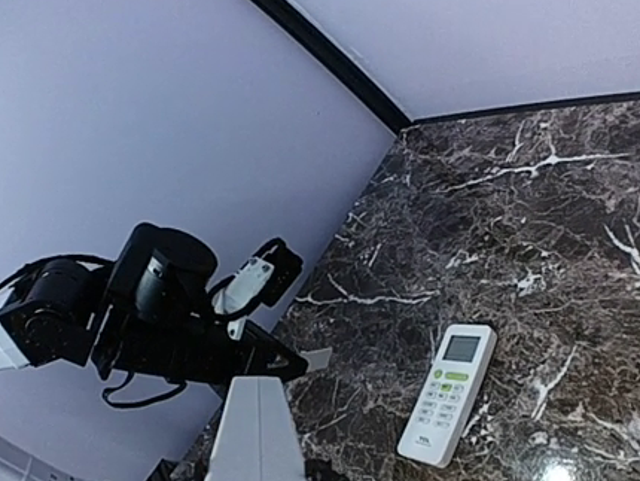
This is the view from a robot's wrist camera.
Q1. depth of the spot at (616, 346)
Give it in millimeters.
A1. 361 mm or so.

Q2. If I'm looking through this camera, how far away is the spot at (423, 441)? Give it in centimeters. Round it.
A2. Approximately 43 cm.

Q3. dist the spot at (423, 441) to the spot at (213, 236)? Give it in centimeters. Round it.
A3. roughly 47 cm

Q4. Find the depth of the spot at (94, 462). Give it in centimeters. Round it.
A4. Depth: 72 cm.

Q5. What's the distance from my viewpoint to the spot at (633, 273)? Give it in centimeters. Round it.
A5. 39 cm from the camera.

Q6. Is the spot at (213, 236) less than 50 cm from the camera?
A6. No

